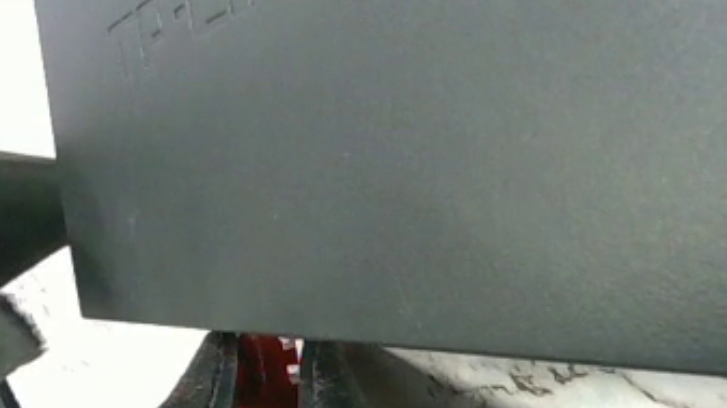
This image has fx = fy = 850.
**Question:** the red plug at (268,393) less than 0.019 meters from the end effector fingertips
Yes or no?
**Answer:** Yes.

